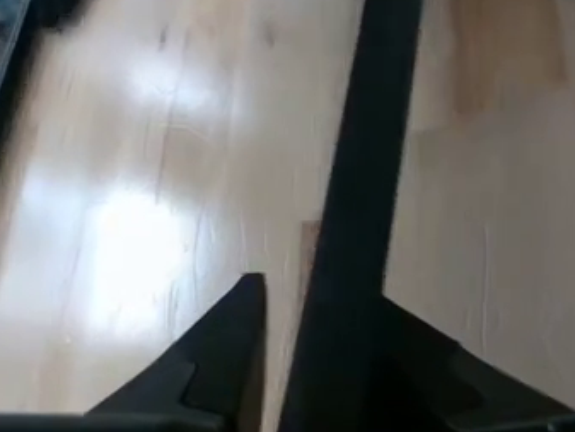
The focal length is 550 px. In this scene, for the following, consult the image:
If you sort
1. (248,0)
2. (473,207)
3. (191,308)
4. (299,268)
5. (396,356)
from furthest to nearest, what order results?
(248,0), (191,308), (299,268), (473,207), (396,356)

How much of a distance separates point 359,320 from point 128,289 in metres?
0.19

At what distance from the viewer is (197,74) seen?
27.7 cm

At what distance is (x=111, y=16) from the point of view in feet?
1.29

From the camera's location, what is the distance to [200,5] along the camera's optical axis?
303mm

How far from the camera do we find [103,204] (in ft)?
0.96

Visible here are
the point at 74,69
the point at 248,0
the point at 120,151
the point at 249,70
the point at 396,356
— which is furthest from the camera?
the point at 74,69

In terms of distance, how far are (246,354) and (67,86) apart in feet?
1.26

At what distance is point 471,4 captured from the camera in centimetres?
17.7

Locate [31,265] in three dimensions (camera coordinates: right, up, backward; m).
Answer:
(-0.156, -0.030, -0.328)

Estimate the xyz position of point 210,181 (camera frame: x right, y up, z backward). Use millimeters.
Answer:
(-33, 15, -235)

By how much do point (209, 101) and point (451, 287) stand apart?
0.513ft

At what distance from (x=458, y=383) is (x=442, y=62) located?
0.13 m

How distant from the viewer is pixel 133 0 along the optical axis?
373 mm

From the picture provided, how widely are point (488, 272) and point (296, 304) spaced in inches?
2.44

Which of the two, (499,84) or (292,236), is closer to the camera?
(499,84)

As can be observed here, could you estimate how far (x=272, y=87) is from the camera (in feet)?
0.76

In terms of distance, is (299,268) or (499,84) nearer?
(499,84)

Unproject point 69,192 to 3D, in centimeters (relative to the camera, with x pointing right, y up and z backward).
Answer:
(-13.4, 1.5, -33.0)

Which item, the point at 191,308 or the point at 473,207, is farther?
the point at 191,308

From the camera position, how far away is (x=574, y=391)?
4.74 inches

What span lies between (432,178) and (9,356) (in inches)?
10.26

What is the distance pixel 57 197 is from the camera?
0.34 m
